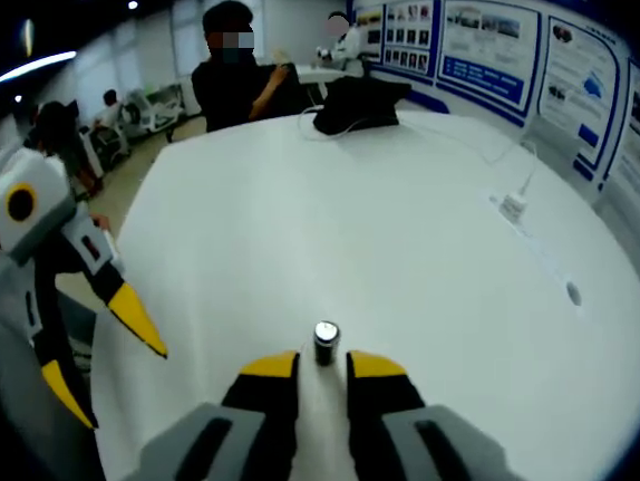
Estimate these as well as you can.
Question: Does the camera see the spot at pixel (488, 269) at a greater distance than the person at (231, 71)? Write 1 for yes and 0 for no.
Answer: 0

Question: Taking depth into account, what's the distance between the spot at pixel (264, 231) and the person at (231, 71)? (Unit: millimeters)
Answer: From the spot at pixel (264, 231) to the person at (231, 71) it is 823 millimeters.

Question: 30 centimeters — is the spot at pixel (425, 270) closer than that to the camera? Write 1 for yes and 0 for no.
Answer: 1

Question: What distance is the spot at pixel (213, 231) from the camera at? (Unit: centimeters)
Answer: The spot at pixel (213, 231) is at a depth of 25.9 centimeters.

